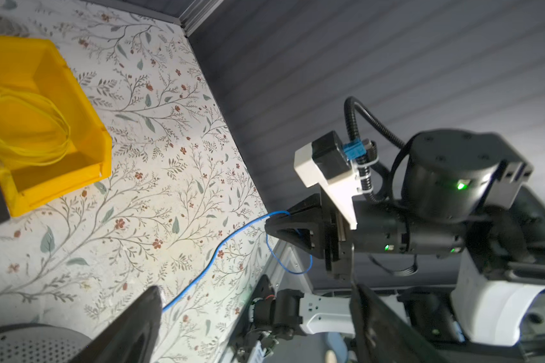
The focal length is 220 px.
Does the right side of the frame lie nearer to the grey perforated spool than the left side does?
=> No
When packing items in order from the camera's right side to its left side, would the gripper be packed before the grey perforated spool?
=> Yes
Suppose you trimmed away the right half of the picture. Would most of the yellow bin located at (15, 64) remain?
=> Yes
